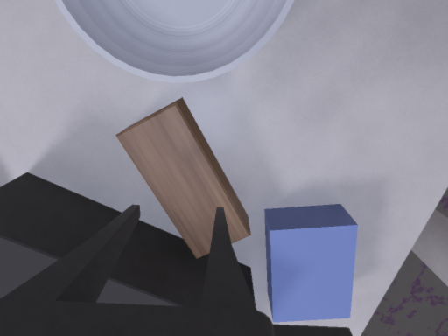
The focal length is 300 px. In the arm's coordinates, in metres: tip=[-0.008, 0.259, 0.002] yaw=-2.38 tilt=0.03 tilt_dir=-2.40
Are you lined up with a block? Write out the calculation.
Block: pixel (184, 175)
Spot straight below the gripper: (184, 190)
Error right in the image ≈ 0.000 m
Error up in the image ≈ 0.009 m
Image right, in the arm's axes = (cos(yaw), sin(yaw)) = (cos(-2.38), sin(-2.38)) = (-0.724, -0.690)
Image up, in the arm's axes = (-sin(yaw), cos(yaw)) = (0.690, -0.724)
Move = error right × image right + error up × image up = 0.000 × (-0.724, -0.690) + 0.009 × (0.690, -0.724) = (0.006, -0.007) m
Target = tip + move = (-0.008, 0.259) + (0.006, -0.007) = (-0.002, 0.252) m
Distance to move = √(0.006² + (-0.007)²) = 0.009 m
Lined up (within 0.02 m)? 0.009 < 0.02, so yes
